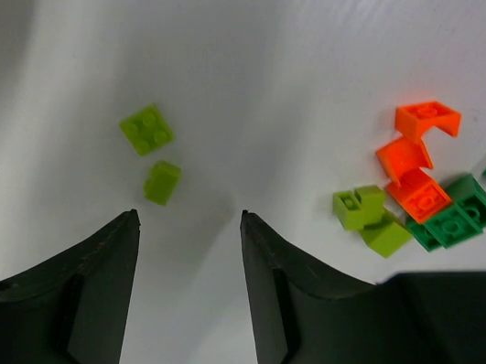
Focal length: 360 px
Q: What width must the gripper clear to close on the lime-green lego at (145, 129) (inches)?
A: 0.6 inches
